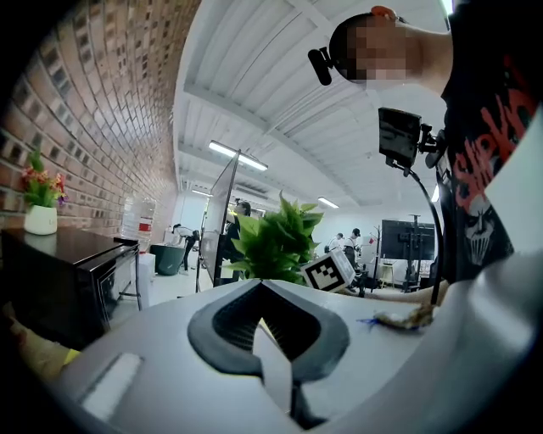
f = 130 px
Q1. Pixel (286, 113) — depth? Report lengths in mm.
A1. 1512 millimeters

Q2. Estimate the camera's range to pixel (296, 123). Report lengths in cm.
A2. 176.0 centimeters

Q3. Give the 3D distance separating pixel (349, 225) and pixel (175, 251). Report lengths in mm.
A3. 4828 millimeters

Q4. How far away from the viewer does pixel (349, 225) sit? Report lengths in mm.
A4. 3977 millimeters

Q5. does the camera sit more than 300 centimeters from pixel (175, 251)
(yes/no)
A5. no

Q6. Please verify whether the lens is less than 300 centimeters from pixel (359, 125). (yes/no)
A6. yes

